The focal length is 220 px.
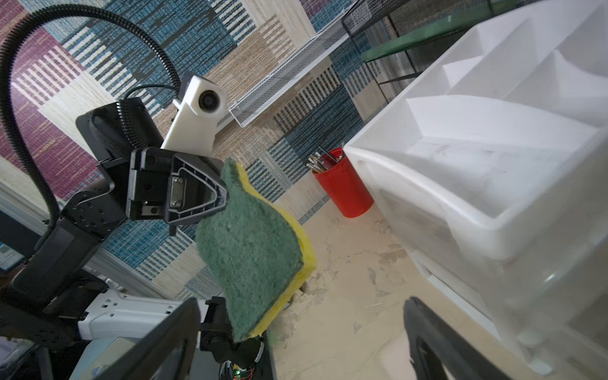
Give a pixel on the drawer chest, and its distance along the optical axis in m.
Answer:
(481, 198), 0.186 m

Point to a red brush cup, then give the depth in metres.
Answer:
(344, 188), 0.553 metres

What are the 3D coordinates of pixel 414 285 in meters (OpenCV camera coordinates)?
(0.192, 0.154, 0.378)

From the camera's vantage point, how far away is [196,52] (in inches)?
22.23

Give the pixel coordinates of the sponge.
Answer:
(251,244)

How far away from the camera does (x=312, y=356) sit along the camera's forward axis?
0.40m

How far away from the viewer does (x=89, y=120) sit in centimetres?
22.8

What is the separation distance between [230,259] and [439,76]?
31.0 centimetres

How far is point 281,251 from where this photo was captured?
0.14 m

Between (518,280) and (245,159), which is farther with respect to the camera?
(245,159)

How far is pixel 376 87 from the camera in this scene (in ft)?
2.44

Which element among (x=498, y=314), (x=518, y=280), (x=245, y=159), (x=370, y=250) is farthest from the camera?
(x=245, y=159)

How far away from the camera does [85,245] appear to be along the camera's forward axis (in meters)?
0.28

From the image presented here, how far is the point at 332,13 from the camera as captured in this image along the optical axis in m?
0.64

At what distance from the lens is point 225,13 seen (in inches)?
22.06

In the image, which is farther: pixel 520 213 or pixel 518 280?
pixel 518 280

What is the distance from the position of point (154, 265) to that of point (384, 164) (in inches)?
30.20

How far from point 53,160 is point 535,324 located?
3.005 feet

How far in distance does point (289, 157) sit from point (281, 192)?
116mm

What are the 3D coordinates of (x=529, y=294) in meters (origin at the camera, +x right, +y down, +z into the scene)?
(0.179, 0.077, 0.173)
